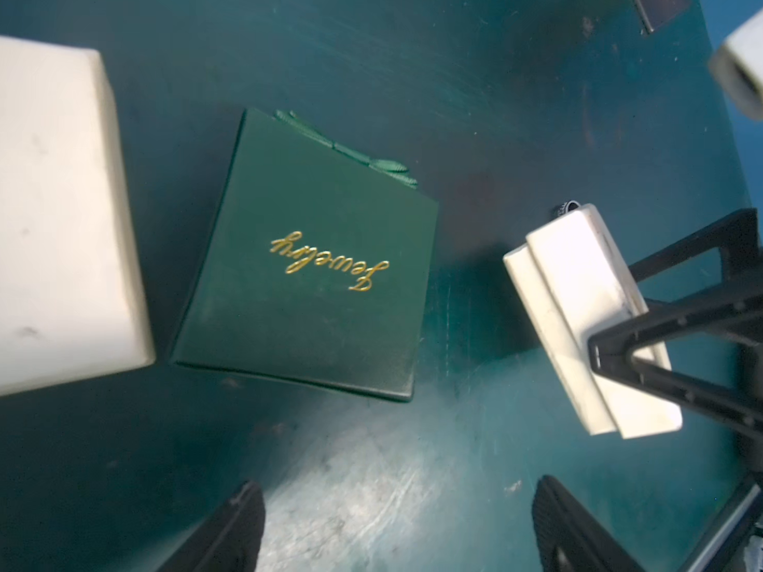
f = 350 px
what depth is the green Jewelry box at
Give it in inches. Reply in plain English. The depth is 4.7 in.
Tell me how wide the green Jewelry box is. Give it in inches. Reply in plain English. Probably around 3.2 in.
